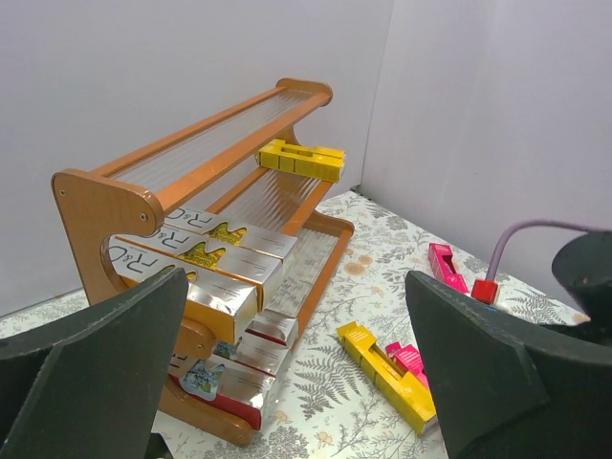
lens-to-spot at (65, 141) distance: 0.531 m.
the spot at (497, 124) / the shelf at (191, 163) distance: 0.613 m.
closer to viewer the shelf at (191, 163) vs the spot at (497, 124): The shelf at (191, 163).
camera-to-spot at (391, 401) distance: 0.488 m.
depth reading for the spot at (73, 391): 0.076 m.
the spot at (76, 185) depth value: 0.309 m.
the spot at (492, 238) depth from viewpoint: 0.795 m.
